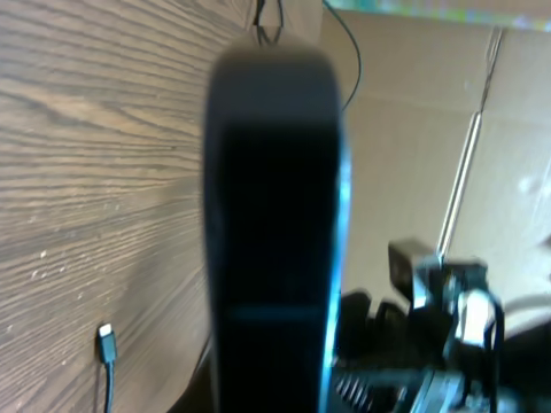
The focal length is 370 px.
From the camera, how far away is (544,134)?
95.9 cm

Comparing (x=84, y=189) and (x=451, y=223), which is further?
(x=451, y=223)

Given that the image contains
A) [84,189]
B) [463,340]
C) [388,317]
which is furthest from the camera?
[388,317]

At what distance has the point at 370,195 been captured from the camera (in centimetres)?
106.2

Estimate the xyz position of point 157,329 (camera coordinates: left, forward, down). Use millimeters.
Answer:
(114, 357, 119)

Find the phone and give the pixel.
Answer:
[273,207]

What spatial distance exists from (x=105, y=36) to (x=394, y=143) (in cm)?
92.9

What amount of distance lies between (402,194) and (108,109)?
0.939 m

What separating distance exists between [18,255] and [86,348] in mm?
101

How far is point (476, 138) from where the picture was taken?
0.990 metres

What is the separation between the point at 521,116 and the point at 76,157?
1.080m

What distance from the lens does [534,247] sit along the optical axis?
100.4cm

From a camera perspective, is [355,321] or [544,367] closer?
[544,367]

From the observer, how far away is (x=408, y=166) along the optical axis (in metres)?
1.032

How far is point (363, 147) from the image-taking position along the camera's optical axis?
1.048 m

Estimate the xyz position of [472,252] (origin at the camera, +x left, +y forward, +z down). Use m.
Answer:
(-0.543, 1.035, 0.129)

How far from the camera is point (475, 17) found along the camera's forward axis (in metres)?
0.955

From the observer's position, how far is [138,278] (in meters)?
0.301
